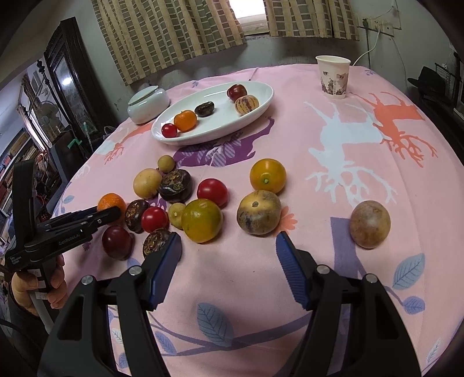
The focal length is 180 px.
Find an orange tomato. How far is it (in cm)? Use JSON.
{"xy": [184, 121], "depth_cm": 30.7}
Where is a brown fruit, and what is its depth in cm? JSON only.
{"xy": [369, 220], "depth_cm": 10.7}
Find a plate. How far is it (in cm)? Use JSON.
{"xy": [203, 132], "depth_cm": 24.1}
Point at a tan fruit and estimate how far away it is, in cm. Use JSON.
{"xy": [147, 181], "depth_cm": 22.3}
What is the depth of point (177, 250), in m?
0.111
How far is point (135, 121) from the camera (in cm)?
46.2
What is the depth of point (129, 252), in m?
0.183
